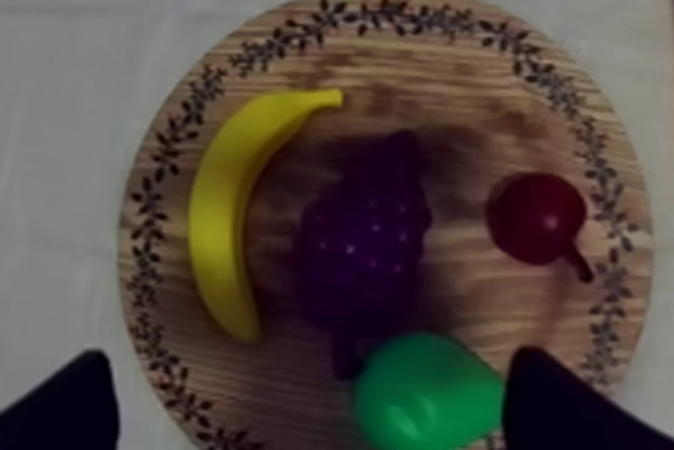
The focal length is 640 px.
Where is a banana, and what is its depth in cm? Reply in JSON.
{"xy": [262, 126], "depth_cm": 34.0}
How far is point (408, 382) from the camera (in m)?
0.290
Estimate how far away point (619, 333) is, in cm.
32.0
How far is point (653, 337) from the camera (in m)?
0.327
